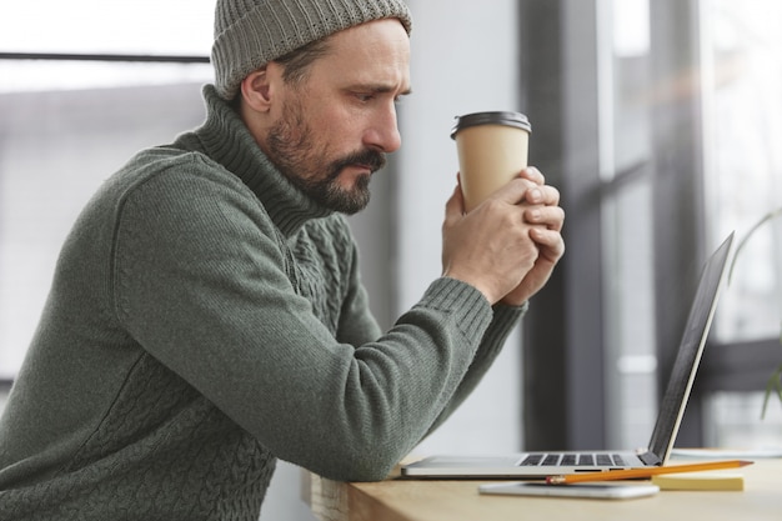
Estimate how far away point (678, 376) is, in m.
0.983
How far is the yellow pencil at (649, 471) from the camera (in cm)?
82.4
